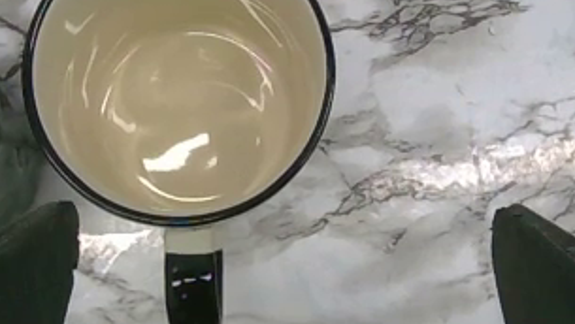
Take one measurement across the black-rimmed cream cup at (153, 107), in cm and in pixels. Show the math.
Real size ≈ 8.3 cm
Edges: (27, 43), (290, 177)
Size in pixels = √((290 - 27)² + (177 - 43)²) = 295 px
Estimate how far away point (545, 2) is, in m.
0.32
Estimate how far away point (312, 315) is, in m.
0.29
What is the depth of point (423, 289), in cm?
29.3
